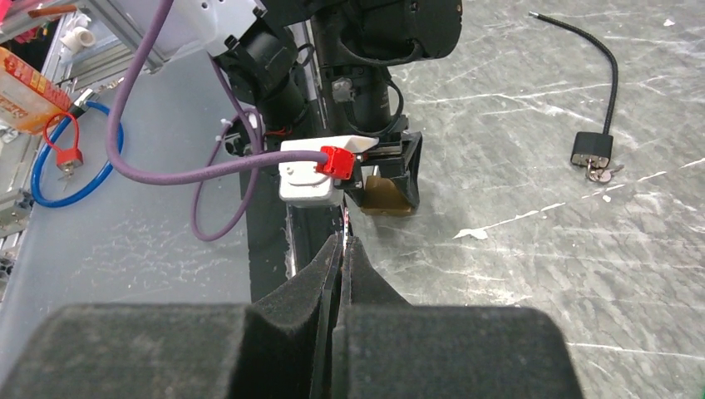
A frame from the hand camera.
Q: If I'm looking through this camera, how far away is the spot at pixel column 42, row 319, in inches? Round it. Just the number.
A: 18
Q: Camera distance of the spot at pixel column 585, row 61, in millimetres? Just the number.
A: 435
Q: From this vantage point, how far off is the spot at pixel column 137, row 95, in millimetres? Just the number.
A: 659
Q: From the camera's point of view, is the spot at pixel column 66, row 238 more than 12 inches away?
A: yes
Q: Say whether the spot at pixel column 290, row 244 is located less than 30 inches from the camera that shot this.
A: yes
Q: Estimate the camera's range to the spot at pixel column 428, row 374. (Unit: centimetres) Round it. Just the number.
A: 3
